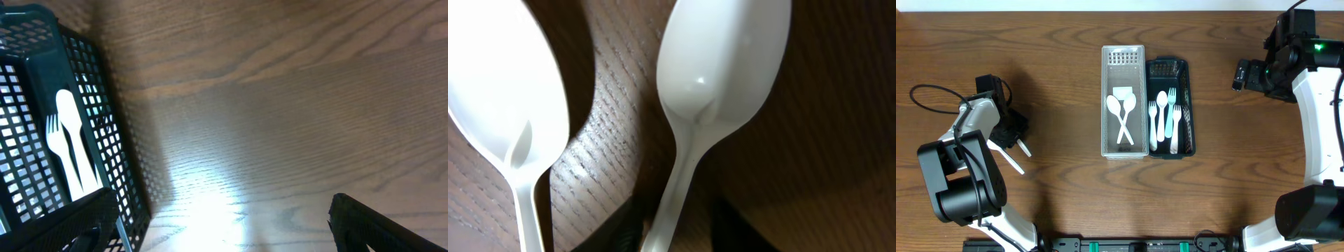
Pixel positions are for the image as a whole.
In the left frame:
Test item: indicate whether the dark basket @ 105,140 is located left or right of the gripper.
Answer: left
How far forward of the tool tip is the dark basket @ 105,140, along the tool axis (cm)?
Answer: 14.9 cm
